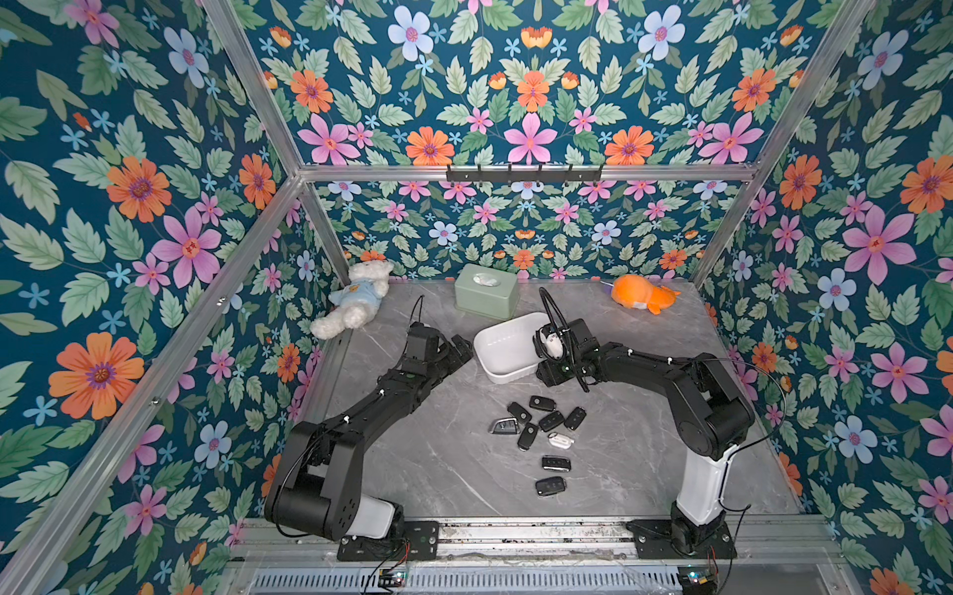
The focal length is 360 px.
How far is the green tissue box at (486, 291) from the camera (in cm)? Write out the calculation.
Edges: (454, 286), (518, 296)
Physical size: about 19.6 cm
Size in the image = sqrt((518 - 454)^2 + (296 - 286)^2) = 65 px
Depth = focal length * physical size / size in the image = 360 * 19.6 / 65 = 108.6 cm
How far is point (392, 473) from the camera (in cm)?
84.4
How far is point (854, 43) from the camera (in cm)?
71.1
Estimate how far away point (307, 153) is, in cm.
91.9
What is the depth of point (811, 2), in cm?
69.9
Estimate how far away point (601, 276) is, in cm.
125.0
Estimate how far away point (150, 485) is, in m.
0.585
